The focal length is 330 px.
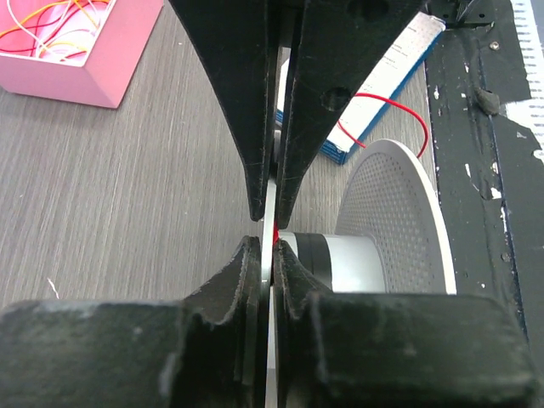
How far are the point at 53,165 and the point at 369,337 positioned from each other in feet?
1.384

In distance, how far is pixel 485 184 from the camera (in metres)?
0.327

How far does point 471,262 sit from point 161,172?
1.044 ft

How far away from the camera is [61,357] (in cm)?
3.1

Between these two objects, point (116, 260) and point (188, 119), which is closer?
point (116, 260)

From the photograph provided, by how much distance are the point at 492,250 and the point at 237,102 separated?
306 mm

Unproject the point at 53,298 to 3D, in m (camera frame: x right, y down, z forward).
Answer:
(-0.212, 0.090, 0.319)

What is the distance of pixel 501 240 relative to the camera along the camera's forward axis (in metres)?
0.308

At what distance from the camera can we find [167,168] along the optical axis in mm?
355

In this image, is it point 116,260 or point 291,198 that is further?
point 116,260

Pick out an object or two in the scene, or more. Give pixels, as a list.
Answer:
- red cable (275,233)

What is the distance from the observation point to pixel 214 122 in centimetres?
37.0

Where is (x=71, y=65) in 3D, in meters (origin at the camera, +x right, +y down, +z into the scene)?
(-0.191, -0.134, 0.314)

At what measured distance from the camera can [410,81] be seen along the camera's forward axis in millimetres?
371

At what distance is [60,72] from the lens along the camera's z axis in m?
0.331

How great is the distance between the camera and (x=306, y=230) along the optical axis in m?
0.325

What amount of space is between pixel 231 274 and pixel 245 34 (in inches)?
2.54

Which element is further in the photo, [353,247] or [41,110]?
[41,110]
